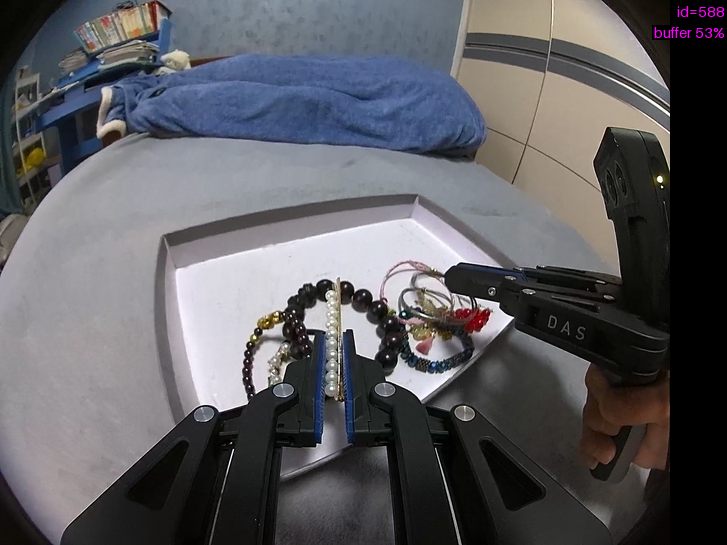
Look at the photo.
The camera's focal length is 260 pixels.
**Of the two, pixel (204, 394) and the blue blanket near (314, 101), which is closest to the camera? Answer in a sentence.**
The nearer to the camera, of pixel (204, 394) and the blue blanket near (314, 101), is pixel (204, 394).

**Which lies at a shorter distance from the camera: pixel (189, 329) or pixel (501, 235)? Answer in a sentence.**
When pixel (189, 329) and pixel (501, 235) are compared by distance to the camera, the closer is pixel (189, 329).

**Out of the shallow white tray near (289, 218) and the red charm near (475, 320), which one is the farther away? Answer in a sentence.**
Between the shallow white tray near (289, 218) and the red charm near (475, 320), the object deeper in the scene is the shallow white tray.

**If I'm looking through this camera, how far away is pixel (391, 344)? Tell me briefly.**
Looking through the camera, pixel (391, 344) is about 0.157m away.

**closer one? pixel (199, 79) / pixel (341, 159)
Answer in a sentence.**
In the depth comparison of pixel (199, 79) and pixel (341, 159), the closer one is pixel (341, 159).

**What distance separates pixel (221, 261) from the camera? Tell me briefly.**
Looking through the camera, pixel (221, 261) is about 0.208m away.

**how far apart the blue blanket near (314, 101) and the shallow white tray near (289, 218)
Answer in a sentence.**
The distance of the blue blanket near (314, 101) from the shallow white tray near (289, 218) is about 0.643m.

